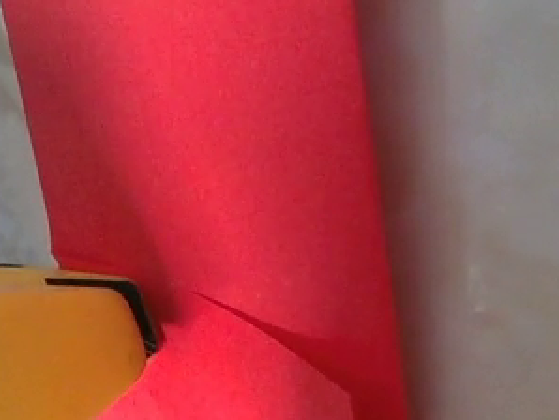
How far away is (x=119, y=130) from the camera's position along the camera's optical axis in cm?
12.5

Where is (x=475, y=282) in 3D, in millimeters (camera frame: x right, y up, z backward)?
(22, -8, -81)

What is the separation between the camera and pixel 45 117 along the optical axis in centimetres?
14.3

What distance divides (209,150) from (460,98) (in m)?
0.042

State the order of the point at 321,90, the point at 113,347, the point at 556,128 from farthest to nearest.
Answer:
the point at 113,347, the point at 321,90, the point at 556,128

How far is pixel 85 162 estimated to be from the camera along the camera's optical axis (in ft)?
0.446

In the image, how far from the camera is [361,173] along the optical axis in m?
0.088

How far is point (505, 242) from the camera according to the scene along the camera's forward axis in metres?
0.077

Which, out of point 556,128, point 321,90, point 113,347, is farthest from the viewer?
point 113,347

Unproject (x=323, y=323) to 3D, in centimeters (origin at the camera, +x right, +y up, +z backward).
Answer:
(0.6, -1.5, -9.9)

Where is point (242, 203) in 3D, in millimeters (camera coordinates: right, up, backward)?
(-5, 1, -106)

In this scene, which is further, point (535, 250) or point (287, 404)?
point (287, 404)

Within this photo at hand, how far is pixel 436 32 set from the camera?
0.078 metres

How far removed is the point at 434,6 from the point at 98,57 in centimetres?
6.5

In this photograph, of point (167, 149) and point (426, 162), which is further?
point (167, 149)

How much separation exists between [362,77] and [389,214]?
16 millimetres

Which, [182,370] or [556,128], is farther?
[182,370]

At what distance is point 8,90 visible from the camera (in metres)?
0.152

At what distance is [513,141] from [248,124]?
1.53 inches

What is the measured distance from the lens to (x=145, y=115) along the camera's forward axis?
118 mm

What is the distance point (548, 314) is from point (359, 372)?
0.029 meters

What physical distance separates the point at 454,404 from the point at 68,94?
8.7 cm

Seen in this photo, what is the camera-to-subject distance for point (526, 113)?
0.237 ft
